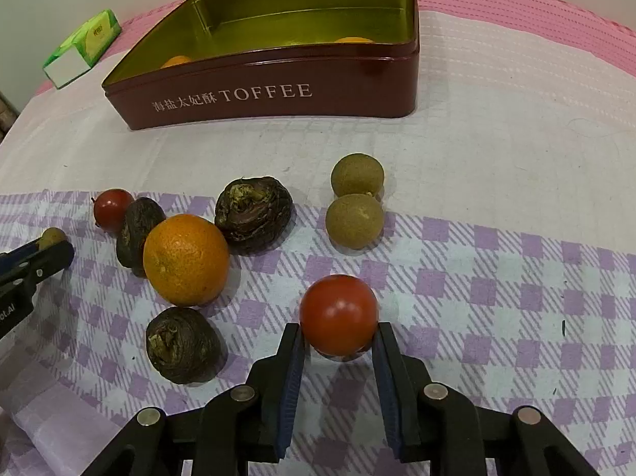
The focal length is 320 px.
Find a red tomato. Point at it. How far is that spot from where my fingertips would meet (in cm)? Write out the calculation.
Where the fingertips would meet: at (340, 339), depth ≈ 12.9 cm
Red tomato: at (339, 314), depth ≈ 10.9 cm
Ahead = object depth − fingertip depth = 10.9 − 12.9 = -2.0 cm
Right of the fingertips ≈ 0.0 cm
Down from the fingertips ≈ -1.5 cm
Total distance = √(ahead² + right² + down²) = √((-2.0)² + 0.0² + (-1.5)²) = 2.5 cm
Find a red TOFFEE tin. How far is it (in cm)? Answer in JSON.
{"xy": [267, 97], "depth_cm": 17.5}
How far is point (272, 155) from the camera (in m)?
0.176
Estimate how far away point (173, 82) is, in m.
0.165
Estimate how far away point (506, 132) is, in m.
0.167
